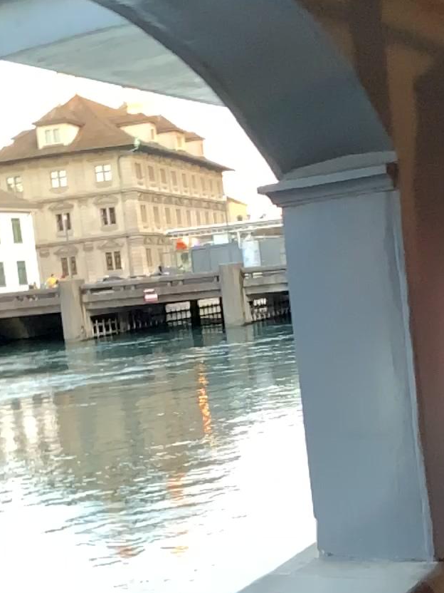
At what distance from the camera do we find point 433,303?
2.76 metres

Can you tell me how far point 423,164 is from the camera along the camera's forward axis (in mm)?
2804

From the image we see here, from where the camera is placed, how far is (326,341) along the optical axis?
2.73 meters

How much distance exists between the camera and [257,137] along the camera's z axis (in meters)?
2.68

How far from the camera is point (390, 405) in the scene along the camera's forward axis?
8.87ft

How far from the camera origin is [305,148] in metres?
2.67

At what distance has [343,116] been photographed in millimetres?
2630

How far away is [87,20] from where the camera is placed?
3305 millimetres
